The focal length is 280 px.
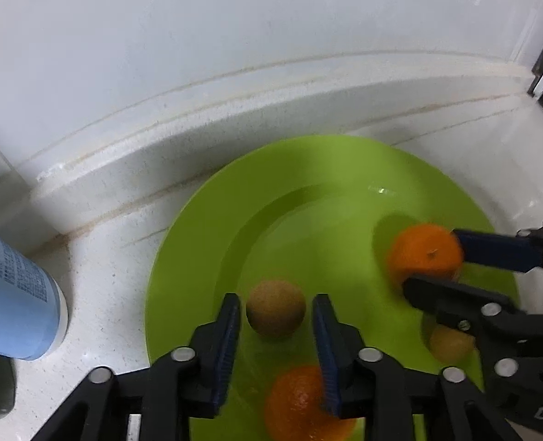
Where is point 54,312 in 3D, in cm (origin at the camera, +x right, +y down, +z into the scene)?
(-12.2, 5.0, 11.8)

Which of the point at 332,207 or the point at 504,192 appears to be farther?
the point at 504,192

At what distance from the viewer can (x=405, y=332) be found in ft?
0.441

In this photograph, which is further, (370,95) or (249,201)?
(370,95)

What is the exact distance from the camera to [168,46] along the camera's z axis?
0.389ft

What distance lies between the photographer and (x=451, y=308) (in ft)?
0.304

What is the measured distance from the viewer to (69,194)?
0.142m

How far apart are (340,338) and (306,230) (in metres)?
0.085

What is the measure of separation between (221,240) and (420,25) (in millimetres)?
228

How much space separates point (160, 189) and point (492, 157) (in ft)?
1.004

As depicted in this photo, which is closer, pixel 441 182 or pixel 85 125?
pixel 85 125

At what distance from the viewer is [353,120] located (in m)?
0.214

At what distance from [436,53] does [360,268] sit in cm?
22.2

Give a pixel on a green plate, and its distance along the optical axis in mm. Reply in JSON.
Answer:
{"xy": [197, 240], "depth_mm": 145}

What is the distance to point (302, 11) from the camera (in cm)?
13.2

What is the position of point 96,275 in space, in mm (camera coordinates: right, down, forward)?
(-111, 34, 152)

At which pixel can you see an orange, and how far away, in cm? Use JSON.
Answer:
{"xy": [303, 413], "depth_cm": 8.5}

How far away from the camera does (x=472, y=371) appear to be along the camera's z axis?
4.49 inches

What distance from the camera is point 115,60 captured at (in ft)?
0.360

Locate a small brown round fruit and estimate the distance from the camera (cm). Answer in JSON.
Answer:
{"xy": [275, 307], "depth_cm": 11.1}
